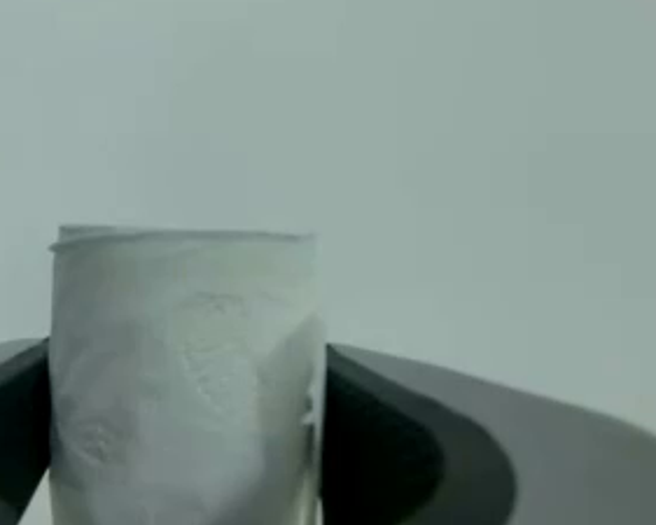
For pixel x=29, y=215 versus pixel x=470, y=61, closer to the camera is pixel x=29, y=215.
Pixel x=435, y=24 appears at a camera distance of 50.4 centimeters.
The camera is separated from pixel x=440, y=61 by 50.0 centimeters.
